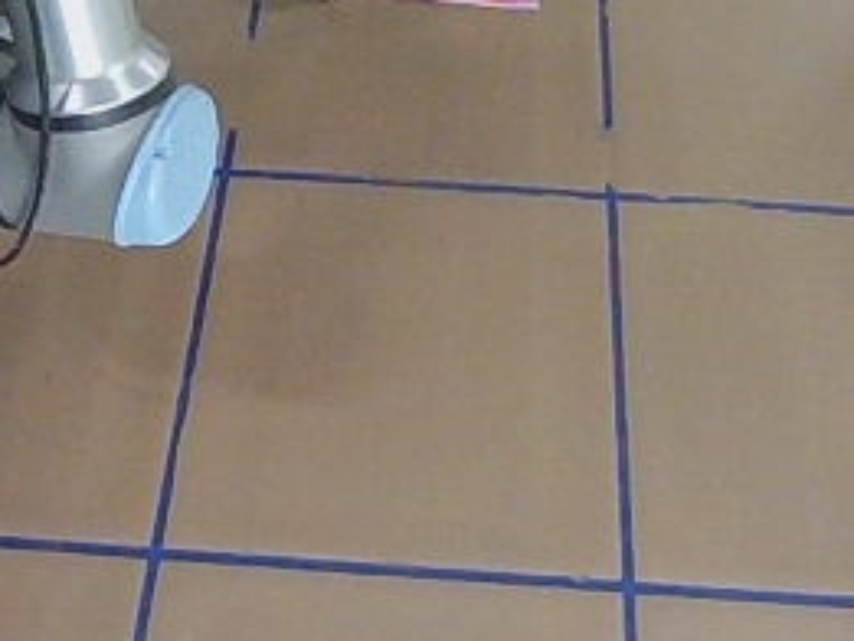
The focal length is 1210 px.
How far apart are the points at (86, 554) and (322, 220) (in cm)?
39.3
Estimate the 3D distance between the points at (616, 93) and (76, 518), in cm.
70.8
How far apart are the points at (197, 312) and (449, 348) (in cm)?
24.3
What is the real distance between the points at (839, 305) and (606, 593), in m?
0.378
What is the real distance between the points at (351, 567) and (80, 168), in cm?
42.2
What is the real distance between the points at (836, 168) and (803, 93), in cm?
10.2
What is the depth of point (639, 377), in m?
1.119
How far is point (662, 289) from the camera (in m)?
1.177
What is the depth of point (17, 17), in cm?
78.1
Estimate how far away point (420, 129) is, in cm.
128.9
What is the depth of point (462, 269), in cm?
118.9
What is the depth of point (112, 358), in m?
1.128
